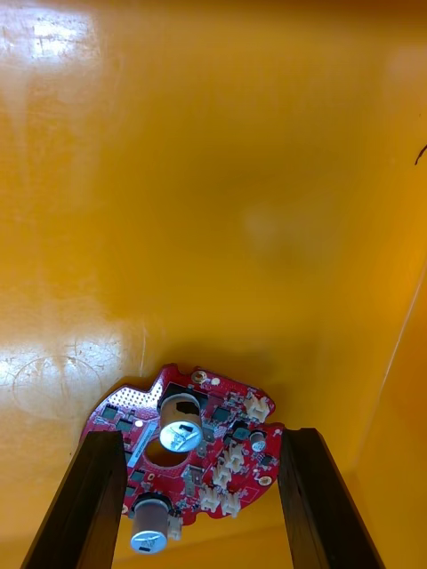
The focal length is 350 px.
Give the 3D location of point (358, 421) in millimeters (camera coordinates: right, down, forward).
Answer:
(81, 77, 183)

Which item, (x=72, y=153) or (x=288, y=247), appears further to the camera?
(x=288, y=247)

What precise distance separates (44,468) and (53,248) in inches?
4.06

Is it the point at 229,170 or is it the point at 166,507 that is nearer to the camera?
the point at 229,170

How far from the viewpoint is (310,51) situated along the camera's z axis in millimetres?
100

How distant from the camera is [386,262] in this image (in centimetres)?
14.0

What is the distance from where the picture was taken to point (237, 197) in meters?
0.12

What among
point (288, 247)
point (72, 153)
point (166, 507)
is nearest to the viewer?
point (72, 153)

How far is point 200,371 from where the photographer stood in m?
0.14

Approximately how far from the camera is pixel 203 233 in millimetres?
118

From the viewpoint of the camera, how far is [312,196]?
12.0cm

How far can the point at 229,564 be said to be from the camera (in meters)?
0.20

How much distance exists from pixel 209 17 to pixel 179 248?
0.216 feet

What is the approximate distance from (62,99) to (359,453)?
0.22 m

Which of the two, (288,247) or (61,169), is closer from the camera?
(61,169)

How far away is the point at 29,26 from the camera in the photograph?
0.08 metres

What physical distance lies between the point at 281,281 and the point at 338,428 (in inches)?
3.96

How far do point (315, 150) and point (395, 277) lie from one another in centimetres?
6.8

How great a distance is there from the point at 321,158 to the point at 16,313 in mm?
114

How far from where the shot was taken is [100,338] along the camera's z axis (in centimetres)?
12.7

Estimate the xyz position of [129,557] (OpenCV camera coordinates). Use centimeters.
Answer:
(-4.2, 15.7, 19.2)

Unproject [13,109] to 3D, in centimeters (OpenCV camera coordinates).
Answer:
(-5.0, -4.4, 9.1)

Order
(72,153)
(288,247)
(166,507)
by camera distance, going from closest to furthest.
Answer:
(72,153), (288,247), (166,507)
